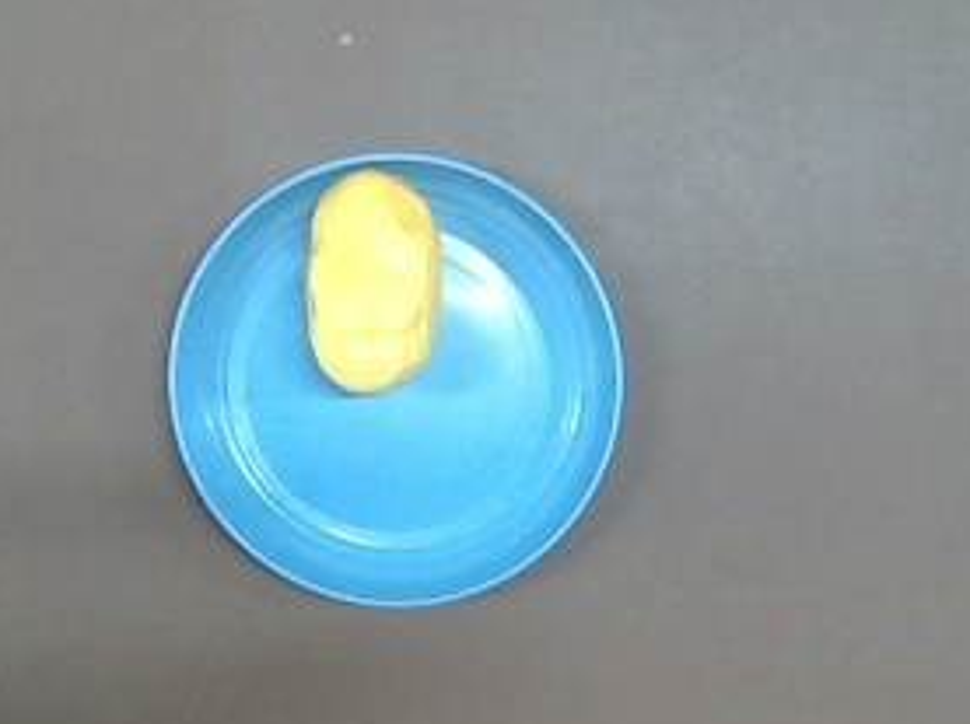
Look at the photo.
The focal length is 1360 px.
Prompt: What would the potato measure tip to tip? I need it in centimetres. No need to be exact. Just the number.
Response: 9

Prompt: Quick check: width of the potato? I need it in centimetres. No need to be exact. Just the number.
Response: 5

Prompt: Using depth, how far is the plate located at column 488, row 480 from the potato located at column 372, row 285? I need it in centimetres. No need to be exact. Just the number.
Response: 11

